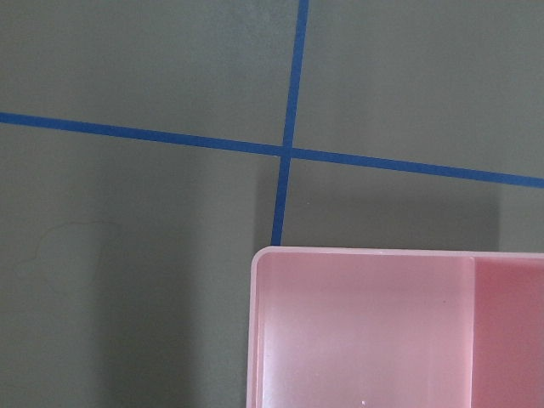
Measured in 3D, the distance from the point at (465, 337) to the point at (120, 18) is 477 millimeters.
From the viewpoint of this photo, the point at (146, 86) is 390 millimeters away.
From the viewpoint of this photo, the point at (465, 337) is 407 millimeters away.
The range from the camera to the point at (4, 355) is 375 millimeters.
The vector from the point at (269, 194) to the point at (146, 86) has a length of 162 millimeters.
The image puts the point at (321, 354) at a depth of 395 millimeters.
